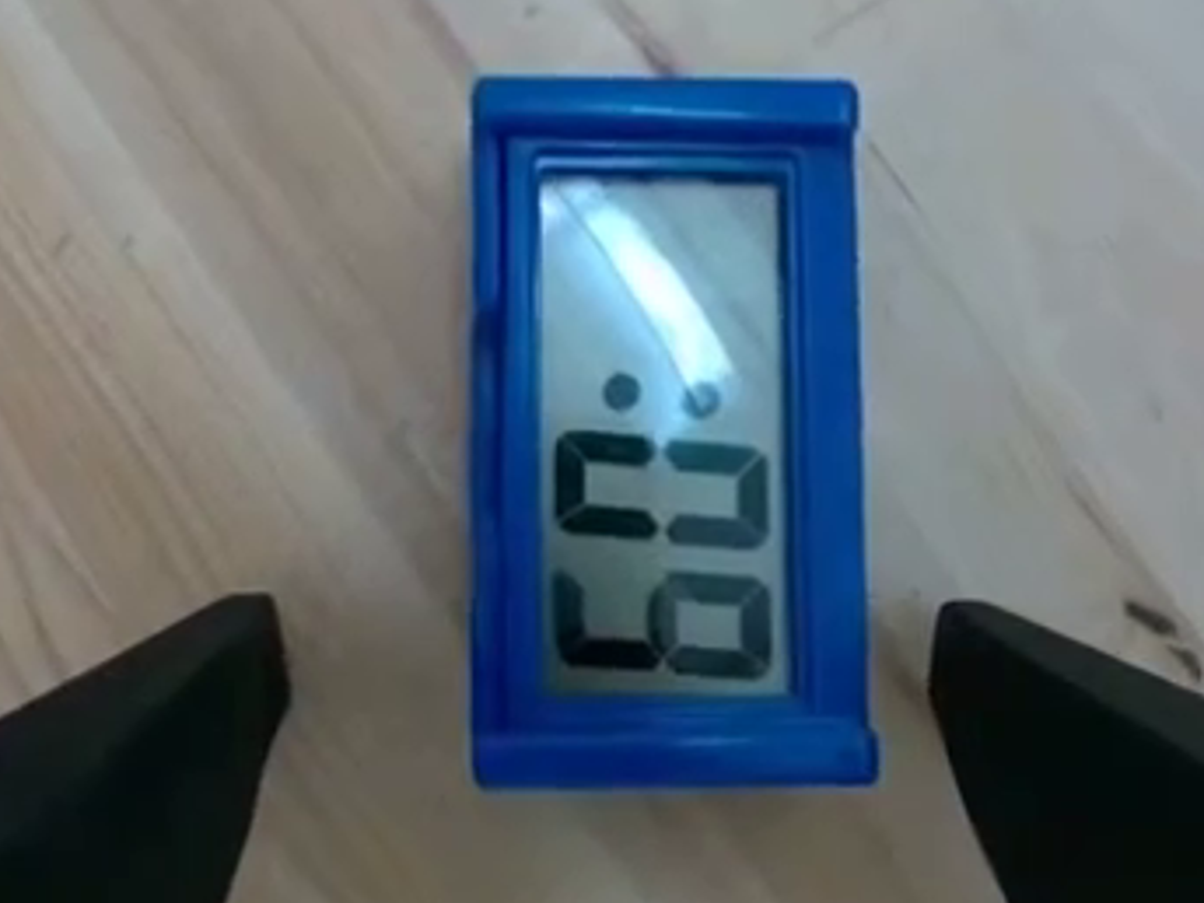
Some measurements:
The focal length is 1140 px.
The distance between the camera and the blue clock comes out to 0.090 m.
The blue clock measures 0.031 m across.
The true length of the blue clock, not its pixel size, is 0.055 m.
